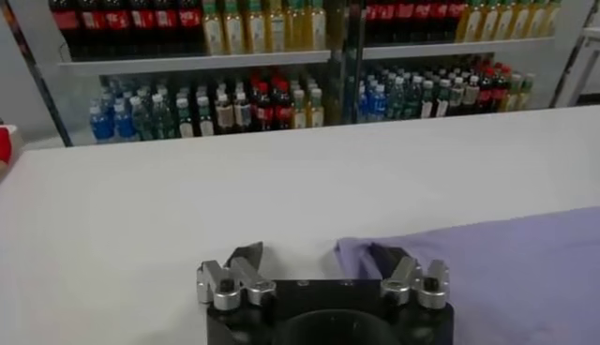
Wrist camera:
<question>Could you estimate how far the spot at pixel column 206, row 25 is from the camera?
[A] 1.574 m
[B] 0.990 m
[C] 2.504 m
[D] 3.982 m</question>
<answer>B</answer>
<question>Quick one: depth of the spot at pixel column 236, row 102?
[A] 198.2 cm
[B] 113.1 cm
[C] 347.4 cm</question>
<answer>B</answer>
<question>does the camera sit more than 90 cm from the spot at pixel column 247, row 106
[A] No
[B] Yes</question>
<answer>B</answer>
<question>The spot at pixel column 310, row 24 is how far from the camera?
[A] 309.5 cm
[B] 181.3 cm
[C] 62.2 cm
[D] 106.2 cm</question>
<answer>D</answer>
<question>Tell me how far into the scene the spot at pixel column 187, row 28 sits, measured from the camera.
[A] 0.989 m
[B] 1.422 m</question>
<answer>A</answer>
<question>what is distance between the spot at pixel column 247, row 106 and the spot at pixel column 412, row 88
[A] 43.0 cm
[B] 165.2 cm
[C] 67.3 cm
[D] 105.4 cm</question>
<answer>C</answer>
